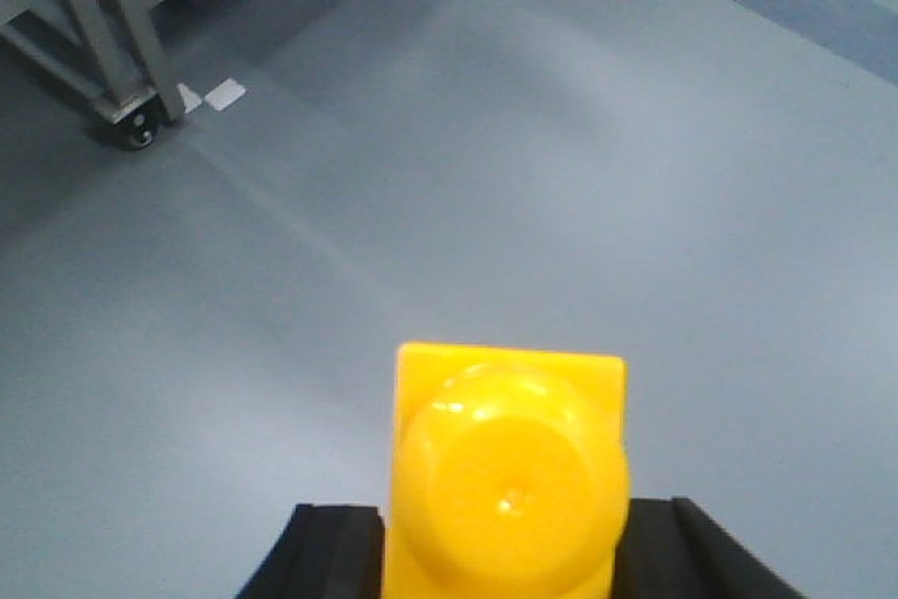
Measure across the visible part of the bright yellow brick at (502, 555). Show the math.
True size ≈ 3.2 cm
Edges: (383, 547), (614, 563)
Apparent size = √((614 − 383)² + (563 − 547)²) = 232 px
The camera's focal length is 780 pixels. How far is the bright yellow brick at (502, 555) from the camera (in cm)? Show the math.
Depth = focal length × true size ÷ apparent size = 780 × 3.2 ÷ 232 = 10.8 cm
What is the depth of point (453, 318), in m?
1.27
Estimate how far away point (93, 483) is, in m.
1.10
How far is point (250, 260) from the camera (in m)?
1.29
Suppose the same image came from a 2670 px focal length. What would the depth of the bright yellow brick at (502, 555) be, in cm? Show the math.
Depth = focal length × true size ÷ apparent size = 2670 × 3.2 ÷ 232 = 36.8 cm
